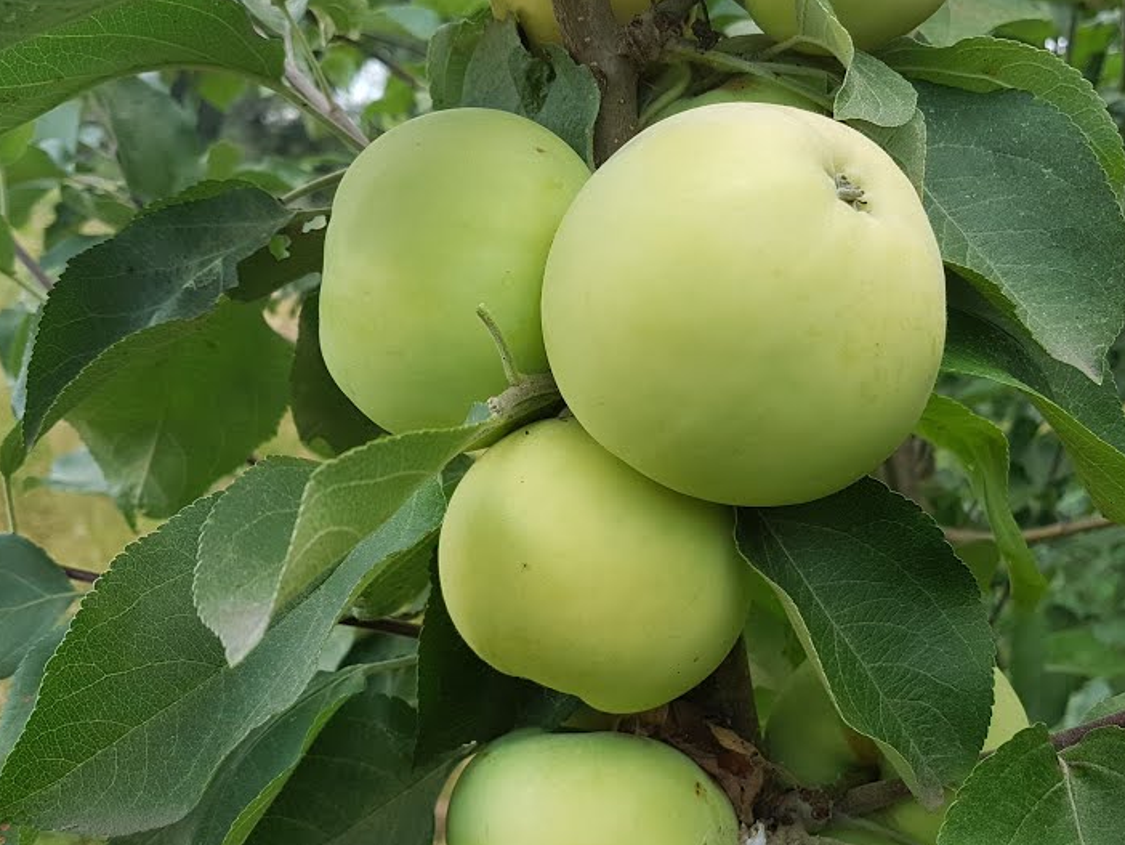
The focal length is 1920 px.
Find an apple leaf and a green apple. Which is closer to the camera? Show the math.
Apple leaf: at (170, 683), depth ≈ 37.8 cm
Green apple: at (745, 303), depth ≈ 32.0 cm
Depths: 32.0 < 37.8
Closer: green apple
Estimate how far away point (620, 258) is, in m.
0.33
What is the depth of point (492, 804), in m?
0.40
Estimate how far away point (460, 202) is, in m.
0.36
